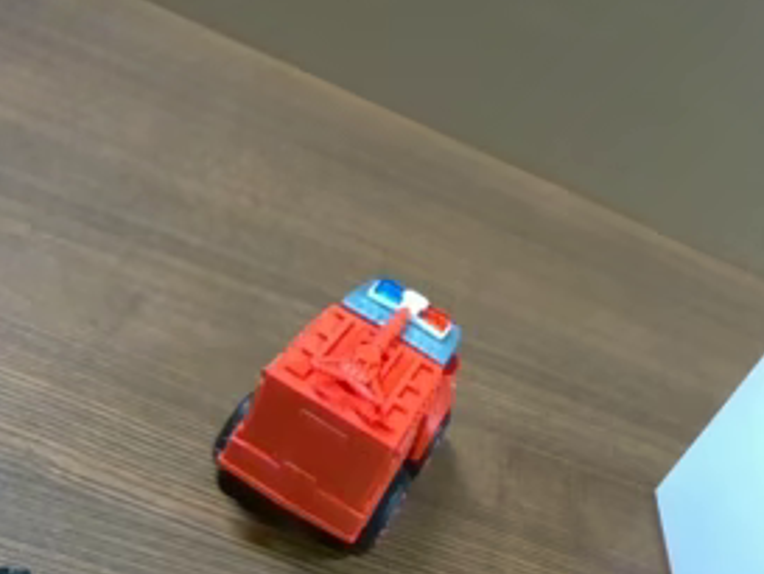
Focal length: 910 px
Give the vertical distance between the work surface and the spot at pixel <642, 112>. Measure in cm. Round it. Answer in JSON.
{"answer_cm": 7}
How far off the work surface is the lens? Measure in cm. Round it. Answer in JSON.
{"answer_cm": 24}
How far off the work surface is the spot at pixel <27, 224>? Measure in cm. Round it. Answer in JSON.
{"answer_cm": 0}
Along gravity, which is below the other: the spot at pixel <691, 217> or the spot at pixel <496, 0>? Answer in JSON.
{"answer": "spot at pixel <691, 217>"}
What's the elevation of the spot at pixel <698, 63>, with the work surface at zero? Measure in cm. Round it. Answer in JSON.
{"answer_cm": 12}
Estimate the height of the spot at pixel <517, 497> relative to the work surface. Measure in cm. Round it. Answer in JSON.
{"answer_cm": 0}
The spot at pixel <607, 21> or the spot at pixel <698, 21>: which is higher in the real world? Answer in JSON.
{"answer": "spot at pixel <698, 21>"}
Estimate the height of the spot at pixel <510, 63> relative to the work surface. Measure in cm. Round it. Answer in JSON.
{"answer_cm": 6}
